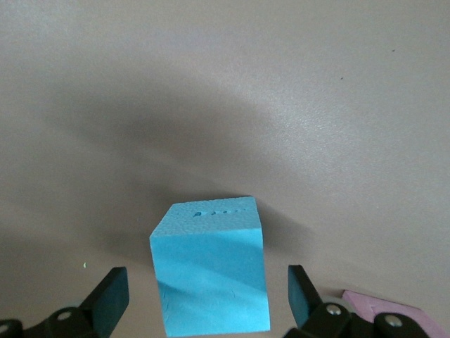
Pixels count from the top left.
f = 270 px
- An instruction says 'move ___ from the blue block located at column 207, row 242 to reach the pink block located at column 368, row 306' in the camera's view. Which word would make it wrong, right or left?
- Left.
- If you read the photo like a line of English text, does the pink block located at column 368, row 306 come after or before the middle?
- After.
